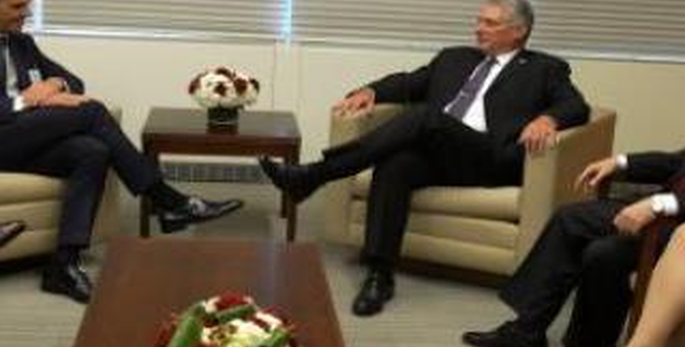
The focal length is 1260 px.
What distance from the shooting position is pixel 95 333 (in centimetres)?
304

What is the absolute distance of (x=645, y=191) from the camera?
5749mm

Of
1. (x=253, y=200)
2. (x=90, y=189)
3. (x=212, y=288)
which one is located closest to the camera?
(x=212, y=288)

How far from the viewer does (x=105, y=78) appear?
6.24 m

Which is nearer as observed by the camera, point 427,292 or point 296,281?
point 296,281

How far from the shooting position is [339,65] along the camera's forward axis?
20.8ft

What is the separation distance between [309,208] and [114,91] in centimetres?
112

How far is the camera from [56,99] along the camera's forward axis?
4.93 m

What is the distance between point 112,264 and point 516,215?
1734 millimetres

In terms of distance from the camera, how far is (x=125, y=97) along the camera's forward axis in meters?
6.26

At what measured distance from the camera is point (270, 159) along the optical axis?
5.30 metres

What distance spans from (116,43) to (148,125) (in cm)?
110

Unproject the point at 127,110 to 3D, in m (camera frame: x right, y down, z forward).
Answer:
(-1.07, -0.31, 6.27)

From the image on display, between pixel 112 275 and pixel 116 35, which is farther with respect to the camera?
pixel 116 35

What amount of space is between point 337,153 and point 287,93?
1424 millimetres

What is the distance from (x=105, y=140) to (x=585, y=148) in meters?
1.86

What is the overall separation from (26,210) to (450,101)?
1738mm

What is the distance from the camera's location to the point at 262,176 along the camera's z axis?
21.3 feet

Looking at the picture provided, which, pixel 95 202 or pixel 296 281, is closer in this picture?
pixel 296 281

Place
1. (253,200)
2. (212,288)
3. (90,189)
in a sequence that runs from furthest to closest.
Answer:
1. (253,200)
2. (90,189)
3. (212,288)

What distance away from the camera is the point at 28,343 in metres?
4.09

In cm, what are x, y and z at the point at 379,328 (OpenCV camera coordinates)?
(13, 55, 443)

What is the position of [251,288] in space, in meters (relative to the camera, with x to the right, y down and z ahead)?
(-0.25, 0.32, 3.45)
